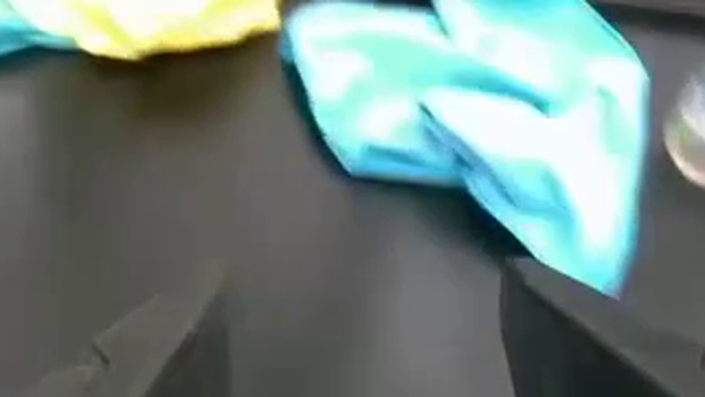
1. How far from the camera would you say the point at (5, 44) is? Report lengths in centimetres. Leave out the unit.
51.1
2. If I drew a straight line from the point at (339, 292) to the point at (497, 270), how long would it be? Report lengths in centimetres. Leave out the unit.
9.5
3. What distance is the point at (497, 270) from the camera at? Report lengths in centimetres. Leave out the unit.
42.6
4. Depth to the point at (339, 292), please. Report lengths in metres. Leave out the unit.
0.406
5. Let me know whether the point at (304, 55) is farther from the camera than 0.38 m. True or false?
True
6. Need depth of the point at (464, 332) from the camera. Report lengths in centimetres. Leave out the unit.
39.6
